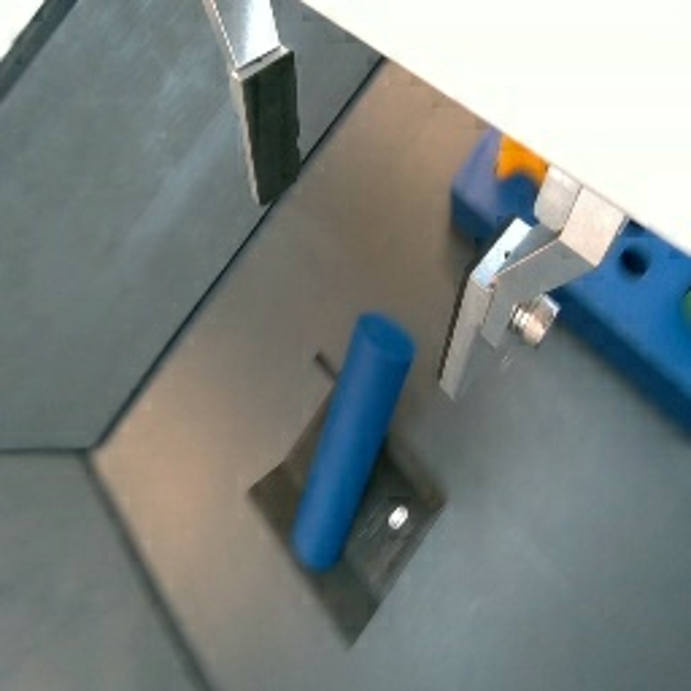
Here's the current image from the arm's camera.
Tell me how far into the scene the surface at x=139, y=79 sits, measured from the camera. About 37.2 cm
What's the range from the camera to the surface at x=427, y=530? About 33.5 cm
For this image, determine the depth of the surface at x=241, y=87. About 13.8 cm
